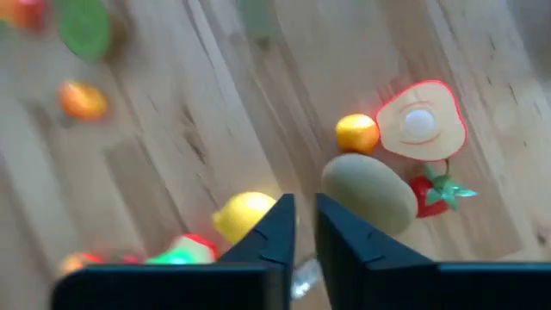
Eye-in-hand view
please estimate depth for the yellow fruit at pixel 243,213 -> 7.9 in
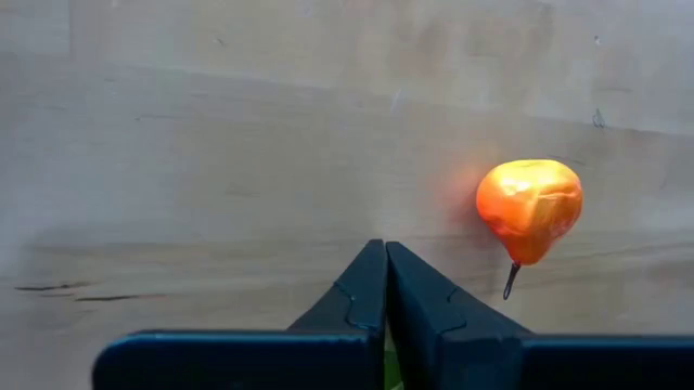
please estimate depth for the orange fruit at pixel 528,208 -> 4.2 in
